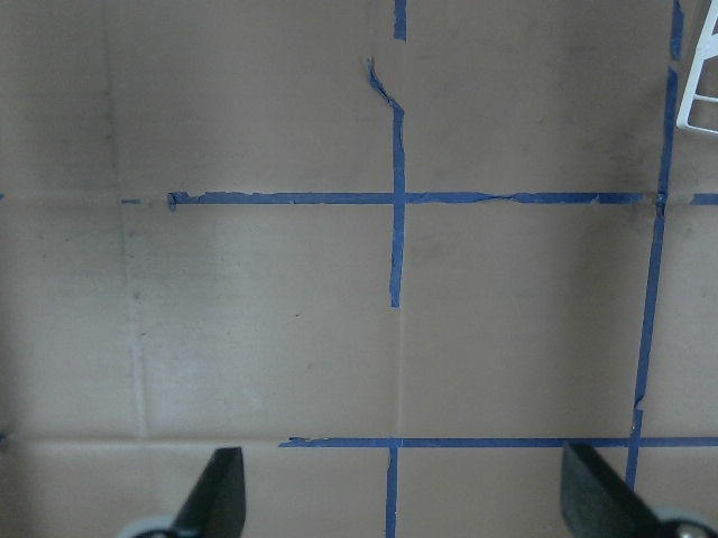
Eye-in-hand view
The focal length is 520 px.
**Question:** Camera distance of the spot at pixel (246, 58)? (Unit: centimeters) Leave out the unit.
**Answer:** 44.6

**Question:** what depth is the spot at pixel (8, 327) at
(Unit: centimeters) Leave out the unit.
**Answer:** 48.8

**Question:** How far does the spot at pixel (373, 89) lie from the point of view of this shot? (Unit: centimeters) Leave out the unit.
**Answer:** 45.1

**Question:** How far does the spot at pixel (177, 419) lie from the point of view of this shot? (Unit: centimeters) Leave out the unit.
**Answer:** 50.6

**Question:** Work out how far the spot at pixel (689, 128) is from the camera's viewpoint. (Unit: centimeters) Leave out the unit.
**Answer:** 45.0

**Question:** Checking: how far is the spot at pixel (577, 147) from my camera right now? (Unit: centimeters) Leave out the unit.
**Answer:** 46.0

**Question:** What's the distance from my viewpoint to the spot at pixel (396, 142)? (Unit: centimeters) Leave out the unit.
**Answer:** 45.9

